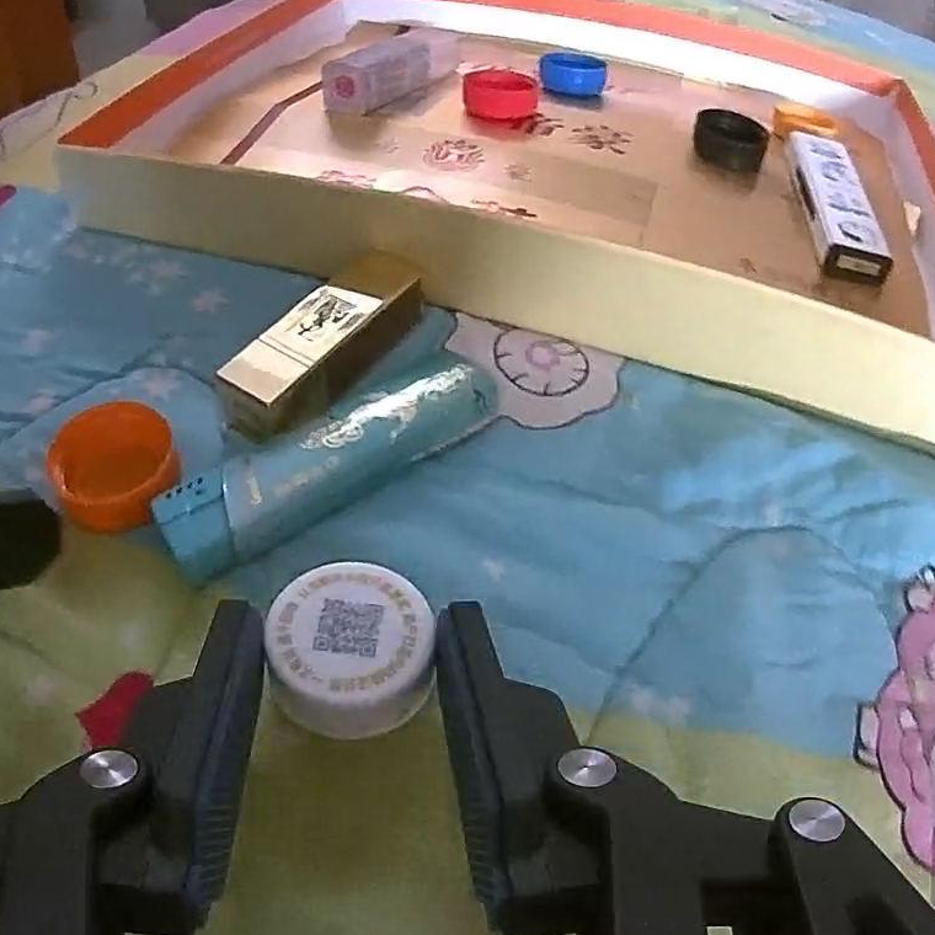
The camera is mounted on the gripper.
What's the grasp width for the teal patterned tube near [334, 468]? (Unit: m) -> approx. 0.020 m
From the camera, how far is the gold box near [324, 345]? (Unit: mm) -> approx. 177 mm
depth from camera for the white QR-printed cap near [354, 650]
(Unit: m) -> approx. 0.120 m
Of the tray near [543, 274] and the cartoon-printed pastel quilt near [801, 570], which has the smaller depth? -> the cartoon-printed pastel quilt
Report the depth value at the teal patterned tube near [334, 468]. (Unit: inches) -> approx. 6.3 in
